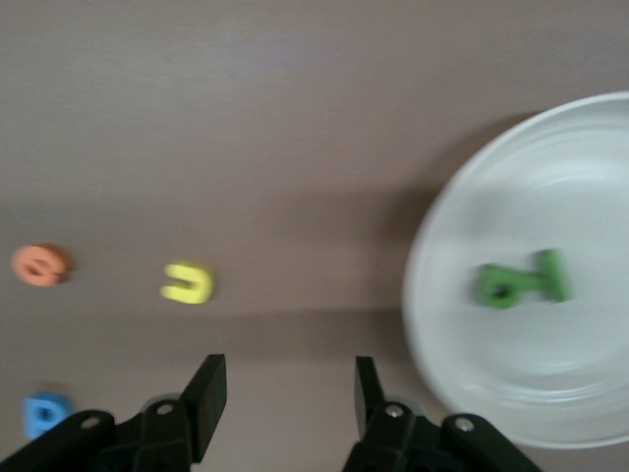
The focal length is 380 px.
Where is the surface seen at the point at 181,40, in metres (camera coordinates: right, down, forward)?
(-0.072, -0.104, 0.200)

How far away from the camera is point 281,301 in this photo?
0.235 meters

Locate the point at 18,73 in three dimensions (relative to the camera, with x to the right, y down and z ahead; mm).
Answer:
(-164, -90, 207)

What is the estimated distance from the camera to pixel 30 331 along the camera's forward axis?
24.8 centimetres

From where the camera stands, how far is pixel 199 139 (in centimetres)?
21.3

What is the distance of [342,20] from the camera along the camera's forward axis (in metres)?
0.195

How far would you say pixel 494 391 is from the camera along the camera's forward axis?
23.5 centimetres

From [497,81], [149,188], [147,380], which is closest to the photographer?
[497,81]

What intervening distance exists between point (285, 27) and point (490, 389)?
0.242 m

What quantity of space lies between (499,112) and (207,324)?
0.211m

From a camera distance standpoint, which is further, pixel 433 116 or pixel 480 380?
pixel 480 380

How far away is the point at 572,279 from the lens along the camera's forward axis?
22.0 centimetres

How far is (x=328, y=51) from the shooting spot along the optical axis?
19.9 cm

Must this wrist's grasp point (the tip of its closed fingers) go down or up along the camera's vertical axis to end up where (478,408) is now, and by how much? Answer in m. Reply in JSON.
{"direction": "down", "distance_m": 0.045}

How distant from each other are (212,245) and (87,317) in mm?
99

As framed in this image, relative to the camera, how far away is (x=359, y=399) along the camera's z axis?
0.448 feet

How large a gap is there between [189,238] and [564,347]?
238mm

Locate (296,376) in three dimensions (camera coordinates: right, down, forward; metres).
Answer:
(-0.014, 0.091, 0.248)

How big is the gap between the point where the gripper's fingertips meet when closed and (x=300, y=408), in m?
0.106

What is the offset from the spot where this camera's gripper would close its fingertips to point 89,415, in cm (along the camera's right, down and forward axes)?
(-5.5, -0.8, -5.4)

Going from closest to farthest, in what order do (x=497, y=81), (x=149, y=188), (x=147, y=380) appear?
(x=497, y=81)
(x=149, y=188)
(x=147, y=380)

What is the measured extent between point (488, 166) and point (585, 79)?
0.070 meters

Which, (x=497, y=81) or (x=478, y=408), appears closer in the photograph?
(x=497, y=81)

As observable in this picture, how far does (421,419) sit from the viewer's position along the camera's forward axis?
11.9cm

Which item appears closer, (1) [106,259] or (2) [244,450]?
(1) [106,259]

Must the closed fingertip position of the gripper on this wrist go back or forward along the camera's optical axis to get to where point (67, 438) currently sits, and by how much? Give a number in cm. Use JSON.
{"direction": "back", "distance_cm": 6.3}
